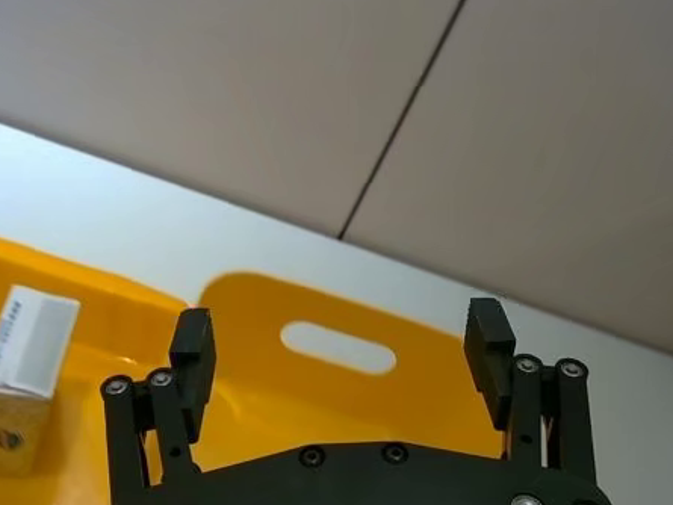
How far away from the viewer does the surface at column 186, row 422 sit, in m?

0.145 metres

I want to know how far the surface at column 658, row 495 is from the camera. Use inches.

21.0 inches

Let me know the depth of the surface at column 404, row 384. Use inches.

16.6 inches

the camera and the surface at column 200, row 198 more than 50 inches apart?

no

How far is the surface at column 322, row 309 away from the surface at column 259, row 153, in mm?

198 millimetres

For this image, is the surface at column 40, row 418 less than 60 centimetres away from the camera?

yes

